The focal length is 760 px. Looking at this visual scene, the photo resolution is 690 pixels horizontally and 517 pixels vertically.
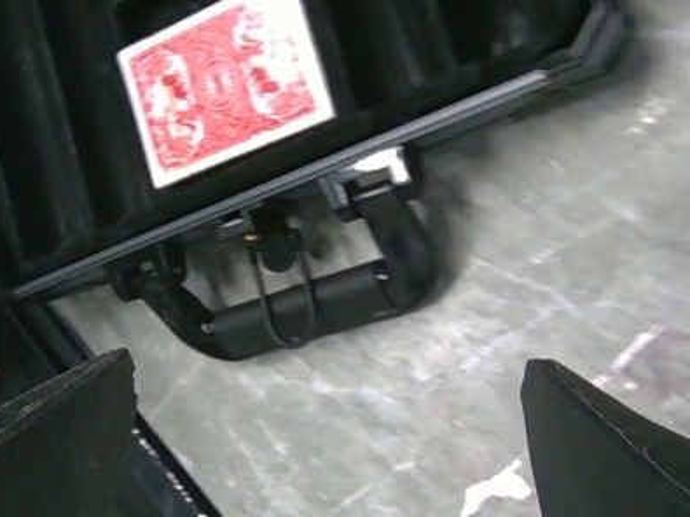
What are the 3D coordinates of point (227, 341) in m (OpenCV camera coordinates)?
(-0.054, 0.038, 0.348)

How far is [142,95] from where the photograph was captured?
340mm

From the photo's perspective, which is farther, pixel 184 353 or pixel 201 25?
pixel 184 353

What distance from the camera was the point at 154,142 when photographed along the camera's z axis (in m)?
0.339

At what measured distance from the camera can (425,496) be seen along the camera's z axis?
32.8 cm

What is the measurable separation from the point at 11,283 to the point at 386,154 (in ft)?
0.706

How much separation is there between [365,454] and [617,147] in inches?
6.69

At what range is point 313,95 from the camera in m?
0.309

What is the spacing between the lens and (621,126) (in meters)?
0.280

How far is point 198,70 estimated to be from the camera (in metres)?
0.329

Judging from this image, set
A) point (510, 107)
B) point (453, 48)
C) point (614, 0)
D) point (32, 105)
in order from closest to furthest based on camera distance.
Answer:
point (614, 0), point (510, 107), point (453, 48), point (32, 105)

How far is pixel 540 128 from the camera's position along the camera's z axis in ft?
0.966

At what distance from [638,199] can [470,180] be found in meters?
0.066

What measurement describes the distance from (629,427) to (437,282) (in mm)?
217

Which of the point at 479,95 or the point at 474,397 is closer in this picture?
the point at 479,95

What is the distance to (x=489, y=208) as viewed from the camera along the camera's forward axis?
0.306m

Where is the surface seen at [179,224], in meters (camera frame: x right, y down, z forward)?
(-0.069, -0.014, 0.317)

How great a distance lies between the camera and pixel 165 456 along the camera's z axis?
40.2 centimetres

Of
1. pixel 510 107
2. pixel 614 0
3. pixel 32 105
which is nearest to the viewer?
pixel 614 0

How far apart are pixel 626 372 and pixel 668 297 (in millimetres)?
32

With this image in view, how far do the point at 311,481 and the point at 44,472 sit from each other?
26.1 cm

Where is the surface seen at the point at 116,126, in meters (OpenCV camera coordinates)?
(-0.115, -0.066, 0.384)

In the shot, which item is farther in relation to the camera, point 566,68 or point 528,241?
point 528,241
